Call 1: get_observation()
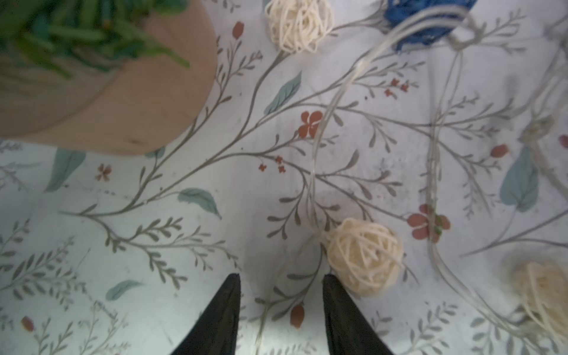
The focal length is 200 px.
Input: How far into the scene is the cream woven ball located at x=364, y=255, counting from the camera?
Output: 8.1 centimetres
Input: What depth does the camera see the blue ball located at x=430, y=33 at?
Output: 10.0 centimetres
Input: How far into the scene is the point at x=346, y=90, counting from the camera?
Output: 11.0 centimetres
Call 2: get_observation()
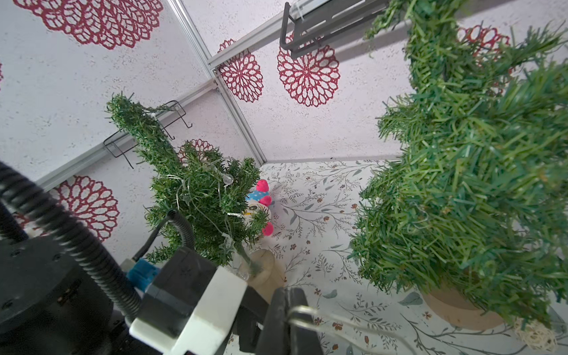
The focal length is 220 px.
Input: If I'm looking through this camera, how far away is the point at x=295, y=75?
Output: 69.3 centimetres
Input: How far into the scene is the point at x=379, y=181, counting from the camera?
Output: 26.5 centimetres
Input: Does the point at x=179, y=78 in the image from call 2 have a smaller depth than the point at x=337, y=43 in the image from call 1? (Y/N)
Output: N
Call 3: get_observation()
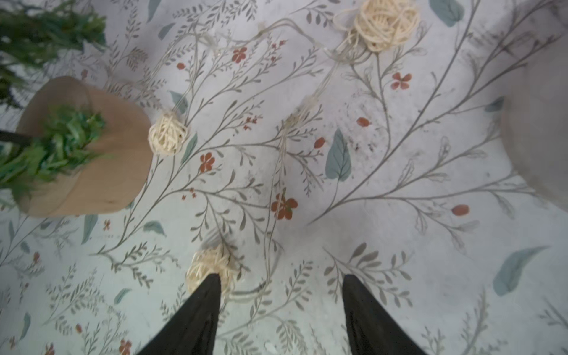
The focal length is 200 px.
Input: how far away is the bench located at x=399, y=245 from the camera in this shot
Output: 12.0 centimetres
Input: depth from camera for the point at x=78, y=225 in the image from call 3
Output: 21.0 centimetres
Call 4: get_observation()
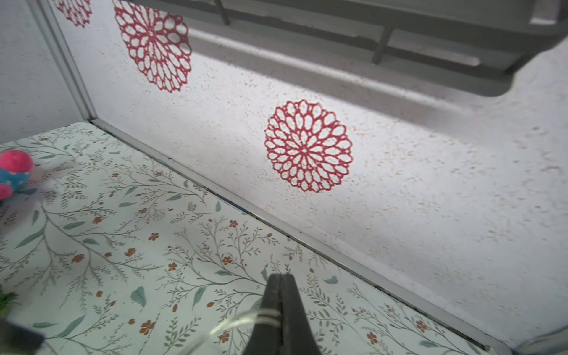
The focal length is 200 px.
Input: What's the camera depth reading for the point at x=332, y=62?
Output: 27.2 centimetres
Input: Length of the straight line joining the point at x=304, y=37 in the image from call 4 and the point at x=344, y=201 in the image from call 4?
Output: 27.2 centimetres
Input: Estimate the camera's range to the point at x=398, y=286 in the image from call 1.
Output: 10.2 centimetres
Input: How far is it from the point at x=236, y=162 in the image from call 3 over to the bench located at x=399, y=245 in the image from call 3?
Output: 12.6 centimetres
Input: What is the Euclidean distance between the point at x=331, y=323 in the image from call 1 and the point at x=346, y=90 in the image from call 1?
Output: 10.7 centimetres
